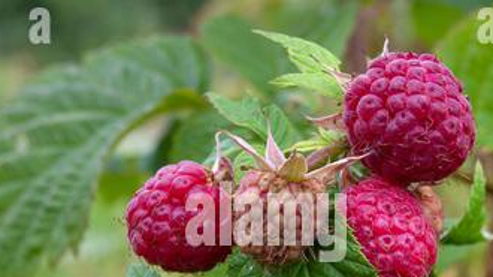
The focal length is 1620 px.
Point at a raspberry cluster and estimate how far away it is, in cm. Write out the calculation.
Position in the image: (380, 205)
Edge pixels: (135, 247), (472, 131)
Size in the image = sqrt((472 - 135)**2 + (247 - 131)**2) = 356 px
Actual size ~ 5.0 cm
Depth = focal length * actual size / size in the image = 1620 * 5.0 / 356 = 22.8 cm
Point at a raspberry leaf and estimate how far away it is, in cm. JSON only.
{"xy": [63, 151], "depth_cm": 35.5}
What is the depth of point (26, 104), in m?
0.37
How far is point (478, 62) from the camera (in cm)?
33.6
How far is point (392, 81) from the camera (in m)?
0.23
